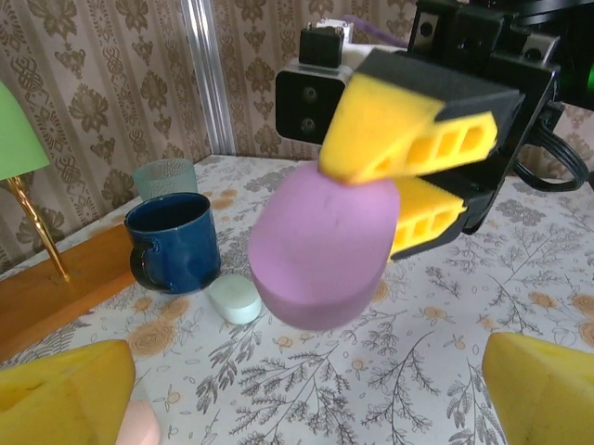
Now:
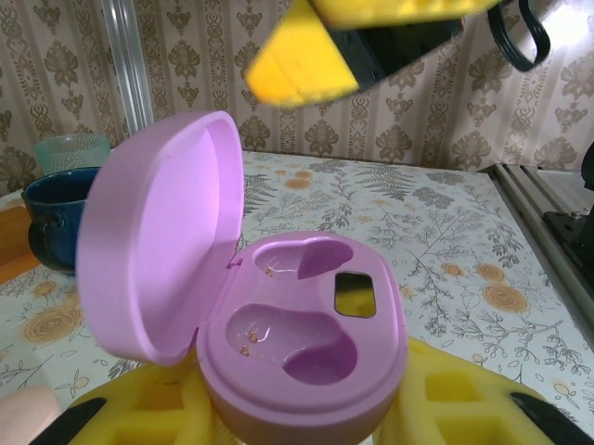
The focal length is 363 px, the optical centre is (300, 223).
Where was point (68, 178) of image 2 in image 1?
[160, 204]
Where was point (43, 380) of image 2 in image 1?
[143, 392]
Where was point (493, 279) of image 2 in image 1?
[592, 314]
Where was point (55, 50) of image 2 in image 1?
[148, 79]
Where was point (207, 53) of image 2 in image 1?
[281, 67]
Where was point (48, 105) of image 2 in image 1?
[143, 128]
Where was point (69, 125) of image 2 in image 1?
[159, 145]
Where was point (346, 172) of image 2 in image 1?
hidden
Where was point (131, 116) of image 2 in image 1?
[212, 131]
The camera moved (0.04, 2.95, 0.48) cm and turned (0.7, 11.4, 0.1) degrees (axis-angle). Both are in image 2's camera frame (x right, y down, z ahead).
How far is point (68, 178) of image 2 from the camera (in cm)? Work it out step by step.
Same point in image 1: (160, 204)
Lens distortion: small
Without the rotation = (160, 204) rotated by (-0.7, -11.4, -0.1) degrees = (69, 207)
Parallax in y = 207 - 178 = 29 px
Pixels from centre = 207 - 223 = -16 px
Depth = (focal length · move down - pixels from centre · move ahead) / parallax = (363 · 2.95 - (-16) · 0.48) / 29 = (1070.85 - (-7.68)) / 29 = 1078.53 / 29 = 37.2 cm
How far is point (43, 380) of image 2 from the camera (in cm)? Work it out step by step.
Same point in image 1: (143, 392)
Lens distortion: small
Without the rotation = (143, 392) rotated by (-0.7, -11.4, -0.1) degrees = (47, 418)
Parallax in y = 418 - 380 = 38 px
Pixels from centre = 418 - 223 = 195 px
Depth = (focal length · move down - pixels from centre · move ahead) / parallax = (363 · 2.95 - 195 · 0.48) / 38 = (1070.85 - 93.6) / 38 = 977.25 / 38 = 25.7 cm
